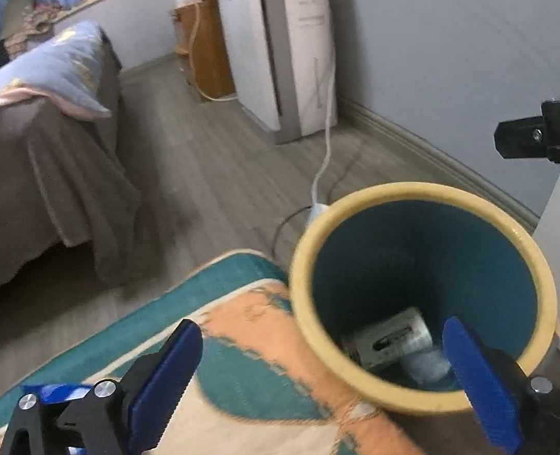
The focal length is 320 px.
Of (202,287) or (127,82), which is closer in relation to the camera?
(202,287)

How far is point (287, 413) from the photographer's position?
22.2 cm

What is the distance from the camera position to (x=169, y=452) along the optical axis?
0.706 feet

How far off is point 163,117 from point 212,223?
3.069 feet

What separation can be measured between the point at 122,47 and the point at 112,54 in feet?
3.129

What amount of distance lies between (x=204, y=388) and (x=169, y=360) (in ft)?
0.648

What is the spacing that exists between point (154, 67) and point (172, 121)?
172.8 cm

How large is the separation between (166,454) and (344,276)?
286 mm

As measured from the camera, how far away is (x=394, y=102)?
0.814 m

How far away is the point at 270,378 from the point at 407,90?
0.772 metres

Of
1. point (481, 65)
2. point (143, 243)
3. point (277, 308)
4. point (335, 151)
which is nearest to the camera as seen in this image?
point (277, 308)

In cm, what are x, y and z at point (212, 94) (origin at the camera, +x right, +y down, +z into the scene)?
(-34.3, -64.7, 144.2)

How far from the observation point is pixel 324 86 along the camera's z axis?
3.063ft

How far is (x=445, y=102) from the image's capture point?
0.637 metres

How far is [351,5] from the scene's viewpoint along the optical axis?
0.755 m

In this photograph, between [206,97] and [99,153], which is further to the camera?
[206,97]

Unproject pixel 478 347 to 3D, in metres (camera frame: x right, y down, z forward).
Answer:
(0.058, 0.036, 0.077)

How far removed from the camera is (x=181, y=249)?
2.417 feet

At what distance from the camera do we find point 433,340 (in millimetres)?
417

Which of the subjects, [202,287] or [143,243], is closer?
[202,287]

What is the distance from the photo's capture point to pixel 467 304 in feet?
1.248

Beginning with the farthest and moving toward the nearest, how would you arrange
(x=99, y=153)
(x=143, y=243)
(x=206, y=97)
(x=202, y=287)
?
(x=206, y=97), (x=143, y=243), (x=99, y=153), (x=202, y=287)

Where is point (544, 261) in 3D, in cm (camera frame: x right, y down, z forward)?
(26.5, 3.4, 23.9)
